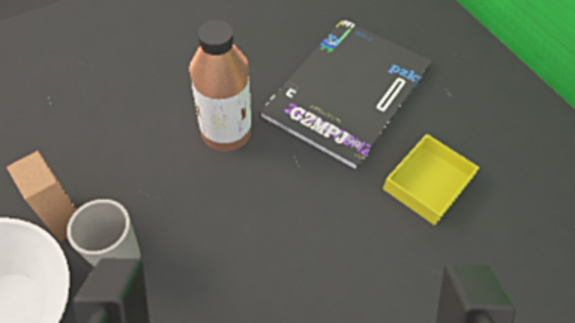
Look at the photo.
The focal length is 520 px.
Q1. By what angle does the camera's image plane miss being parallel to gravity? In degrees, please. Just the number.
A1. 57

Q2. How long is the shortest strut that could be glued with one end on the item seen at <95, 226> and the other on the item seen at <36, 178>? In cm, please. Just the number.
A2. 2.3

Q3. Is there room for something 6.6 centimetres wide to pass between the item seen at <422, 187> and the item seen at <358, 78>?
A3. No.

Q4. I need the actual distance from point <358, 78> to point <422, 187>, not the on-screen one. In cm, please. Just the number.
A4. 15.0

